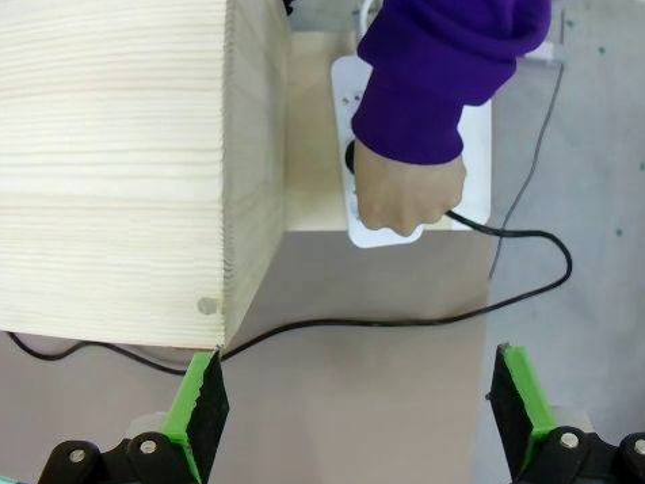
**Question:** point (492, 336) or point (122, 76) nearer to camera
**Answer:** point (122, 76)

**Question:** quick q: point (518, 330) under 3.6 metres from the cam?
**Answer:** yes

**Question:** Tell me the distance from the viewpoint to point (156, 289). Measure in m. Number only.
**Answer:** 0.198

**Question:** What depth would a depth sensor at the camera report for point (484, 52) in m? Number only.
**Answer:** 0.274

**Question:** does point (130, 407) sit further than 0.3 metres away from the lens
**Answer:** yes

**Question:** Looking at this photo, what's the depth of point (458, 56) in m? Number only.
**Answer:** 0.279

